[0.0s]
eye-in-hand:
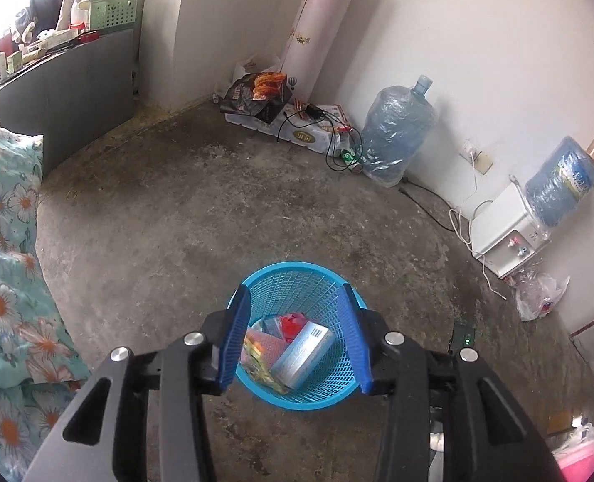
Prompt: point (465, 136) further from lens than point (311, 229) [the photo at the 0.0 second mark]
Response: yes

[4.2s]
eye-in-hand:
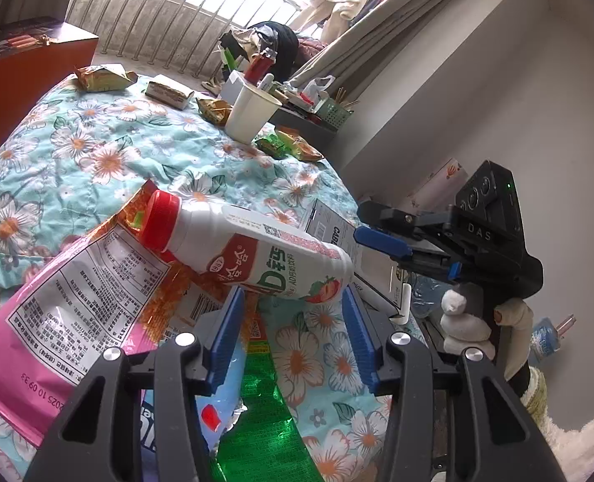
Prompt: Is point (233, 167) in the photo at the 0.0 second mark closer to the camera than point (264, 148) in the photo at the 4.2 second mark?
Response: no

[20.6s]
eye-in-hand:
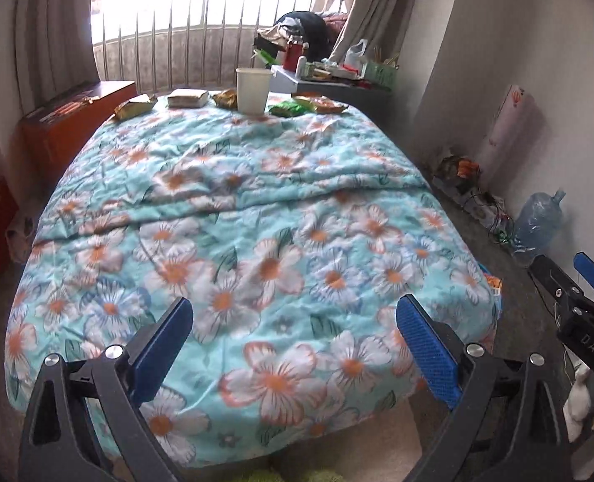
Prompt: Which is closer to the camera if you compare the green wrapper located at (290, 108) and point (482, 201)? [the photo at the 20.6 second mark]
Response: the green wrapper located at (290, 108)

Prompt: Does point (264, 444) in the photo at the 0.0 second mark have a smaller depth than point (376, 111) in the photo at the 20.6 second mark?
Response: yes

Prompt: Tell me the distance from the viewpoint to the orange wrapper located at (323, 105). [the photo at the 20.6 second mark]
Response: approx. 49.2 centimeters

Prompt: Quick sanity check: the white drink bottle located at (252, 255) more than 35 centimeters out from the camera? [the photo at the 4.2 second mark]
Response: no

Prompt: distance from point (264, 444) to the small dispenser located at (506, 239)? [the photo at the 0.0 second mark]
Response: approx. 120.3 centimeters

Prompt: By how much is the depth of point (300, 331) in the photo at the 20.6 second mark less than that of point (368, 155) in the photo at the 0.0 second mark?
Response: 80.4 centimeters

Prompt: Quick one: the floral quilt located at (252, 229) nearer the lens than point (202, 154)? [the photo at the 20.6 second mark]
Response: yes

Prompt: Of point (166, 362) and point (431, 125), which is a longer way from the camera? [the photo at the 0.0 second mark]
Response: point (431, 125)

